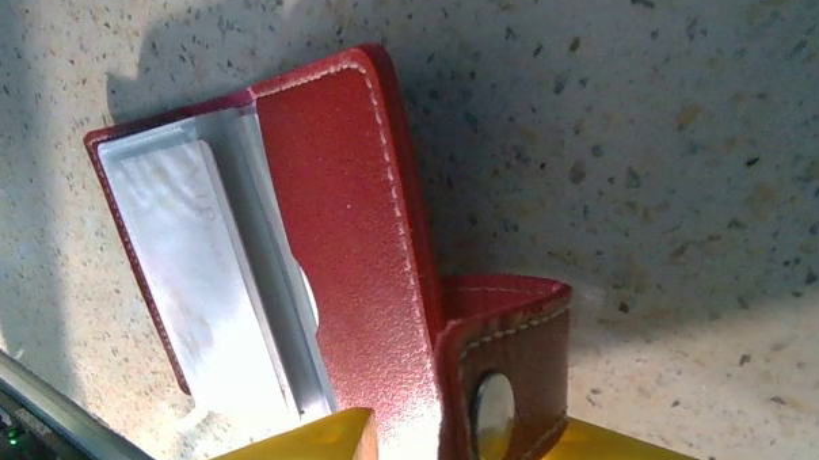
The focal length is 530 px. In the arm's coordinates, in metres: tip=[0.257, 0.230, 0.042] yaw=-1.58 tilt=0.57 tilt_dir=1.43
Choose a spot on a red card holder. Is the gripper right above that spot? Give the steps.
Red card holder: pixel (411, 339)
Going straight down, the gripper lands at: (522, 343)
Error right in the picture ≈ -0.010 m
Error up in the picture ≈ 0.013 m
Picture right, in the arm's axes = (cos(yaw), sin(yaw)) = (cos(-1.58), sin(-1.58)) = (-0.009, -1.000)
Picture up, in the arm's axes = (-sin(yaw), cos(yaw)) = (1.000, -0.009)
Move = error right × picture right + error up × picture up = -0.010 × (-0.009, -1.000) + 0.013 × (1.000, -0.009) = (0.013, 0.010) m
Goal = tip + move = (0.257, 0.230) + (0.013, 0.010) = (0.270, 0.240) m
Distance to move = √(0.013² + 0.010²) = 0.016 m
Lined up (within 0.02 m)? 0.016 < 0.02, so yes
